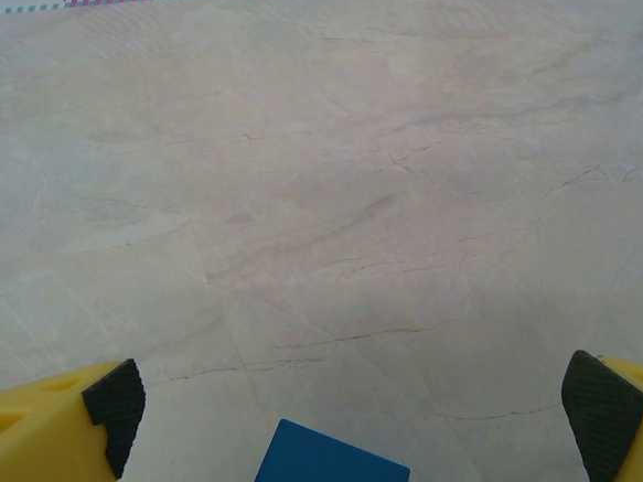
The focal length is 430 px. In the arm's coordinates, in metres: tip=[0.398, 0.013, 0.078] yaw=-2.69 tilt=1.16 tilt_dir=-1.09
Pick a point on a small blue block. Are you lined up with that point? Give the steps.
Small blue block: at (302, 454)
Where the gripper would land if lowered straight down: (371, 453)
Error right in the picture ~ -0.017 m
Error up in the picture ~ -0.007 m
Picture right, in the arm's axes = (cos(yaw), sin(yaw)) = (cos(-2.69), sin(-2.69)) = (-0.900, -0.436)
Picture up, in the arm's axes = (-sin(yaw), cos(yaw)) = (0.436, -0.900)
Move = error right * picture right + error up * picture up = -0.017 * (-0.900, -0.436) + (-0.007) * (0.436, -0.900) = (0.012, 0.014) m
Goal = tip + move = (0.398, 0.013) + (0.012, 0.014) = (0.410, 0.027) m
Length of the move = sqrt(0.012**2 + 0.014**2) = 0.018 m
Lined up (within 0.02 m)? 0.018 < 0.02, so yes
